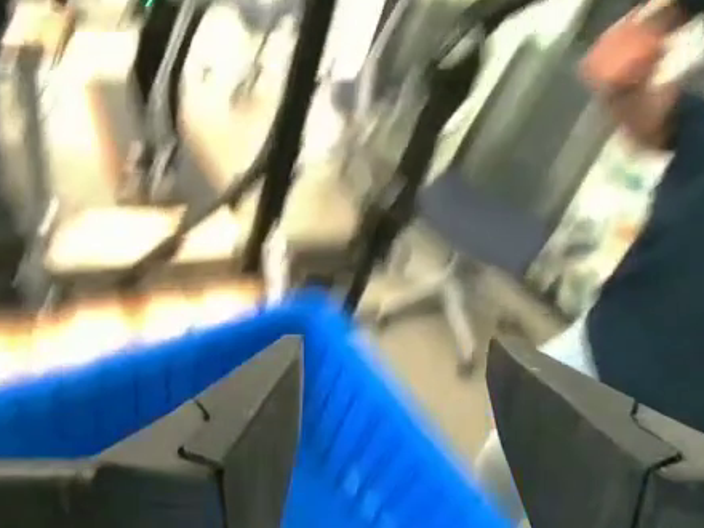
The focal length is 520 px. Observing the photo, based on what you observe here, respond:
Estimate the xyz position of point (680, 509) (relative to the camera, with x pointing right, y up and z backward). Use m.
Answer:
(0.034, -0.026, -0.053)

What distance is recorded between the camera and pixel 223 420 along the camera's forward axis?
0.068m

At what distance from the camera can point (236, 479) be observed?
0.198 ft

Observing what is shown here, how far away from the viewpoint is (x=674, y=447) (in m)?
0.061

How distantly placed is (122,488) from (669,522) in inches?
2.17

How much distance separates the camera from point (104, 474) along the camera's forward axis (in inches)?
1.39

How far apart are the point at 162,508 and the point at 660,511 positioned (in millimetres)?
52

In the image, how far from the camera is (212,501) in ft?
0.174

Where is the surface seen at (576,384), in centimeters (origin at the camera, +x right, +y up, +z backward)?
(3.5, -1.9, -8.0)

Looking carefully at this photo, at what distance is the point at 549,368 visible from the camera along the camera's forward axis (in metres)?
0.087

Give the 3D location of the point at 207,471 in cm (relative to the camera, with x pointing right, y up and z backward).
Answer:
(-1.6, -2.2, -5.5)

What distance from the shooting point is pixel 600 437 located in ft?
0.217

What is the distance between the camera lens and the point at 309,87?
2.087 feet

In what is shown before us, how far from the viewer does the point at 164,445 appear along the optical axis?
6.1 centimetres

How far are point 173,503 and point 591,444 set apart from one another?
54 millimetres
